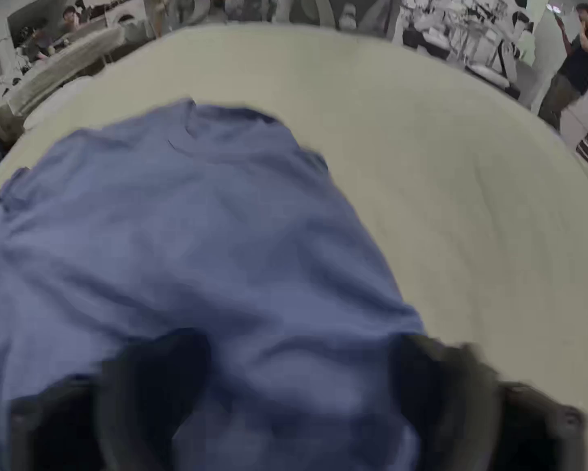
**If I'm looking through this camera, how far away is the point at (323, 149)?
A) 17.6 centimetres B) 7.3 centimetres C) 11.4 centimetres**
A

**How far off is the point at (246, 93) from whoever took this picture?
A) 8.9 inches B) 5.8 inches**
A

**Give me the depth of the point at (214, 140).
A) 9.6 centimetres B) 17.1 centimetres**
B

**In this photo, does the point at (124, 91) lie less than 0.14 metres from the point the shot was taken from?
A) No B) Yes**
A

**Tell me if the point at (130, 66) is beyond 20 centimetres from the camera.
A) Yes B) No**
A

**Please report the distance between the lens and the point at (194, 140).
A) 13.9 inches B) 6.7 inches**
B

